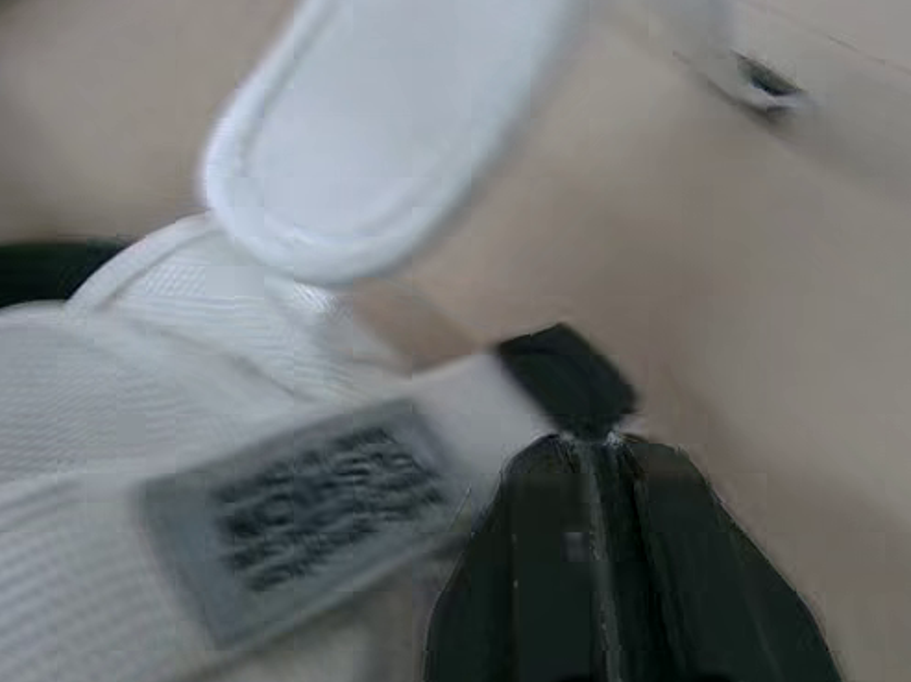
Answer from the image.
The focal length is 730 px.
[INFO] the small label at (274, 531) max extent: 3 cm
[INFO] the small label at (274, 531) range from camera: 7 cm
